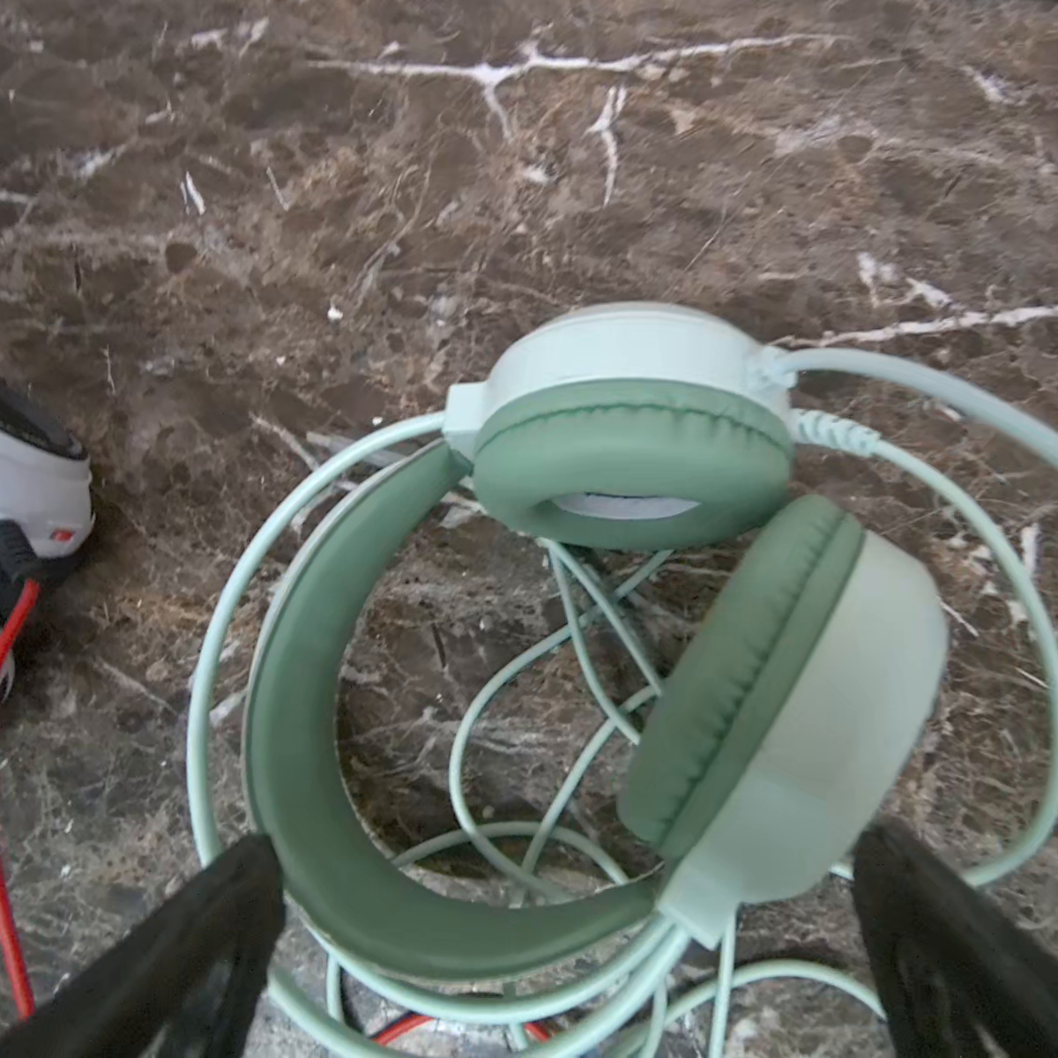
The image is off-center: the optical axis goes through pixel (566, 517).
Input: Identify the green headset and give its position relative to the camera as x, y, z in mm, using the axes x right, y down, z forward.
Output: (13, -19, 148)
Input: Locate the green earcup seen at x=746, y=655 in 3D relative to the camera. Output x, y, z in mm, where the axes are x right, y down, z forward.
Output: (38, 27, 129)
